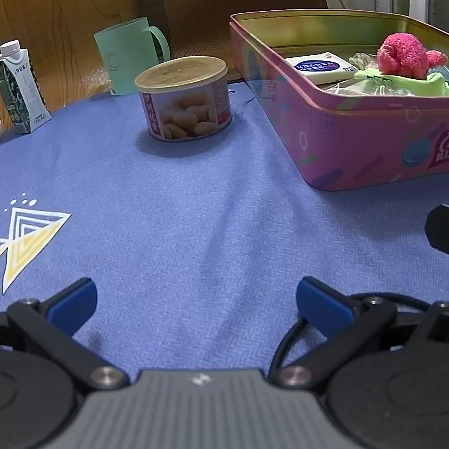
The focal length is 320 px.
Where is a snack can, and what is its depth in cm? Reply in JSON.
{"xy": [187, 100], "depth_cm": 25.1}
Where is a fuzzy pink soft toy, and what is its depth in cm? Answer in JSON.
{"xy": [403, 55], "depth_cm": 22.5}
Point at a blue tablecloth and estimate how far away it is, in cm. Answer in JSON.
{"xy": [185, 212], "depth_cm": 20.6}
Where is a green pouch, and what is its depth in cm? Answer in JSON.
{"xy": [403, 83], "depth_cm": 22.1}
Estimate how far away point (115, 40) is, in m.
0.372
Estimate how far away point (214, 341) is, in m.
0.138
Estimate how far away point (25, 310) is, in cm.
8.0
